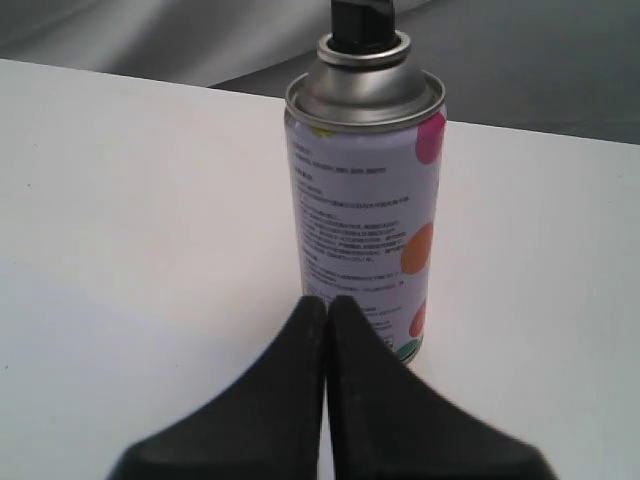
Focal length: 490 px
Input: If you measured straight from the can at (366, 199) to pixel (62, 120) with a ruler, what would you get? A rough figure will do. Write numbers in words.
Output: Four hundred twenty-nine millimetres
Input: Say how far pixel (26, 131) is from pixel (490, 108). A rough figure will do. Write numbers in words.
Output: Five hundred eighty-five millimetres
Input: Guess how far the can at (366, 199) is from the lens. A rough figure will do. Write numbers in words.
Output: One hundred seventy-three millimetres
